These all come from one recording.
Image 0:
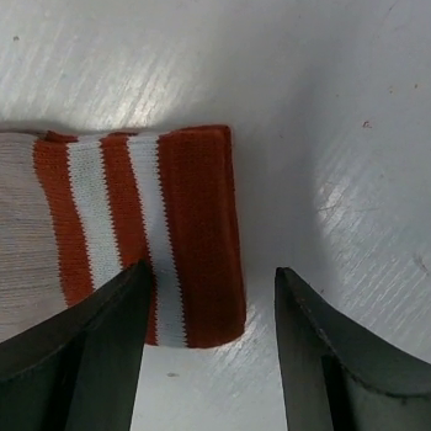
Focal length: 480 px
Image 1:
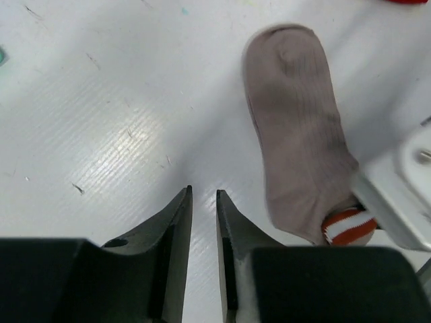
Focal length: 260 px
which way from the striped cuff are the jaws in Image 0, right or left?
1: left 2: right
2
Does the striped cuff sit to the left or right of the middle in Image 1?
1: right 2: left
1
